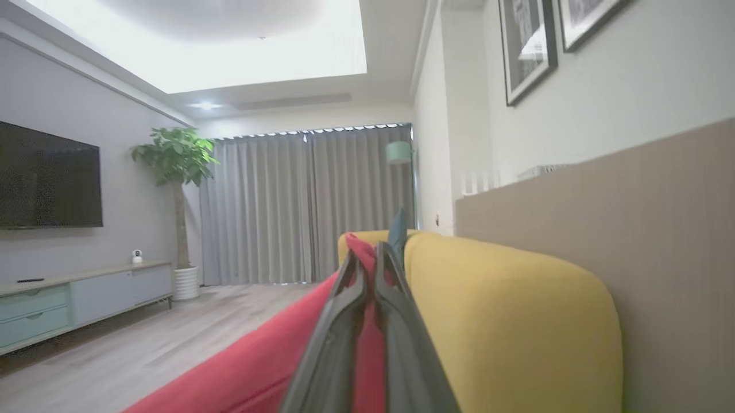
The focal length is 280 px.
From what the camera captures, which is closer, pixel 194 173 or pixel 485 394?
pixel 485 394

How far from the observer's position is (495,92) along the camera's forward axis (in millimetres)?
1727

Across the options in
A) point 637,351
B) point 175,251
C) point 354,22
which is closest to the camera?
point 637,351

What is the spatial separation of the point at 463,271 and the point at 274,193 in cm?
362.7

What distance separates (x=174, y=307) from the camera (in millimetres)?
2937

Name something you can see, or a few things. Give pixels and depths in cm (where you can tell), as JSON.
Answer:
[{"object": "low cabinet", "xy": [75, 301], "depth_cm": 191.3}, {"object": "potted plant", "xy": [175, 158], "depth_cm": 310.3}, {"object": "dark television", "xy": [49, 178]}, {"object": "sofa", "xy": [505, 321], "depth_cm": 52.0}]

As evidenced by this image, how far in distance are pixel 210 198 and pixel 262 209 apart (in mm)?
776

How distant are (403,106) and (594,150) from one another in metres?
3.16

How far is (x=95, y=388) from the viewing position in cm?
137.1

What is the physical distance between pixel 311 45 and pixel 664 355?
3.02m

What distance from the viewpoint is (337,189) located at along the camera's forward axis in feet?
12.70

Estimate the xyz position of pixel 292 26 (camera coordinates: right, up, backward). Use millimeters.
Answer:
(-620, 1676, -2303)

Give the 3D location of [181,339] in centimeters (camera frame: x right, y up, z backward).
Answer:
(-134.8, -80.4, -201.3)

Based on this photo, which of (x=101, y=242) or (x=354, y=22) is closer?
(x=354, y=22)

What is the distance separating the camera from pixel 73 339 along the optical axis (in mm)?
2047

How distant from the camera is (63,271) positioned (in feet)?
7.13

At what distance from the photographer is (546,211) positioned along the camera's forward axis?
0.79m

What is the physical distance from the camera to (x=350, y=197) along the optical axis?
386.0 centimetres
